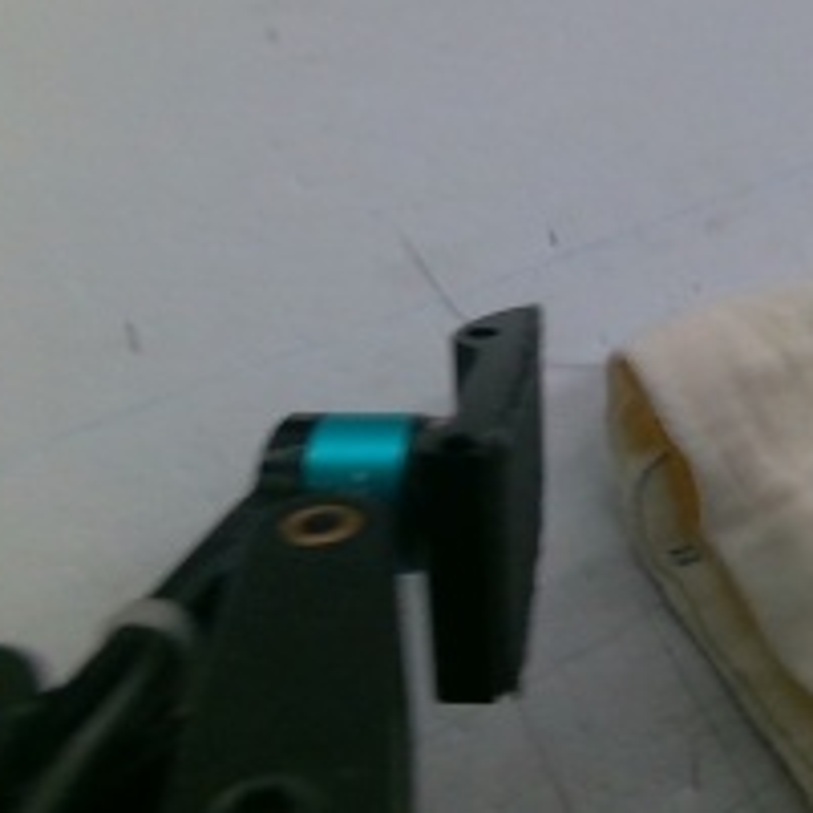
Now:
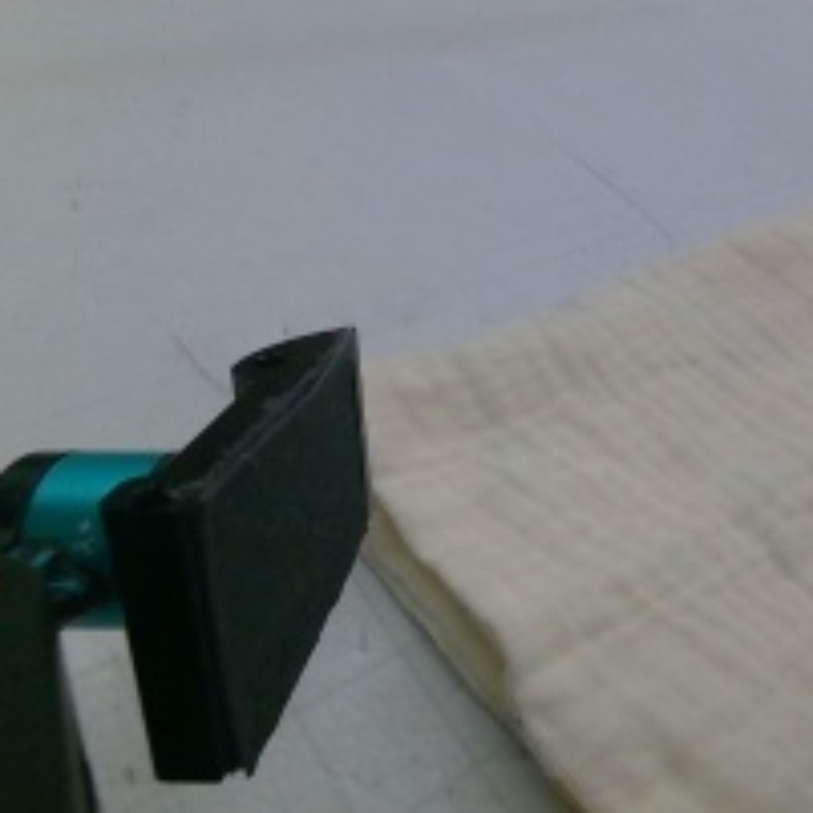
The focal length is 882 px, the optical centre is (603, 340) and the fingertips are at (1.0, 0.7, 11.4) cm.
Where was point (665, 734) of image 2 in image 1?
out of view
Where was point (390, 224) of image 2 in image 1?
[680, 76]
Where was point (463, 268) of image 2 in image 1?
[788, 151]
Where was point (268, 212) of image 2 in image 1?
[517, 53]
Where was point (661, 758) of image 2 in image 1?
out of view
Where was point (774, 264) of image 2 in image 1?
out of view
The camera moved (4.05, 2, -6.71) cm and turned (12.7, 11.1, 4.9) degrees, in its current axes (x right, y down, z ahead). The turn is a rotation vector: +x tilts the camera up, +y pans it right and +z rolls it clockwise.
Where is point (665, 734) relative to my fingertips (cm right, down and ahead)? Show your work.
In image 1: out of view, so can't triangulate
Depth ~ 15.4 cm
Right of the camera = (x - centre x) * depth / focal length = (665 - 603) * 15.4 / 882 = 1.1 cm
Down from the camera = (y - centre y) * depth / focal length = (734 - 340) * 15.4 / 882 = 6.9 cm
From the fingertips = (right, down, depth) - fingertips = (1.1, 6.9, 15.4) - (1.0, 0.7, 11.4) = (0.1, 6.2, 4.0) cm
Between the fingers? no
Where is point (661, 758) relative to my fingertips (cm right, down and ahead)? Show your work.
In image 1: out of view, so can't triangulate
Depth ~ 15.0 cm
Right of the camera = (x - centre x) * depth / focal length = (661 - 603) * 15.0 / 882 = 1.0 cm
Down from the camera = (y - centre y) * depth / focal length = (758 - 340) * 15.0 / 882 = 7.1 cm
From the fingertips = (right, down, depth) - fingertips = (1.0, 7.1, 15.0) - (1.0, 0.7, 11.4) = (0.0, 6.4, 3.6) cm
Between the fingers? no
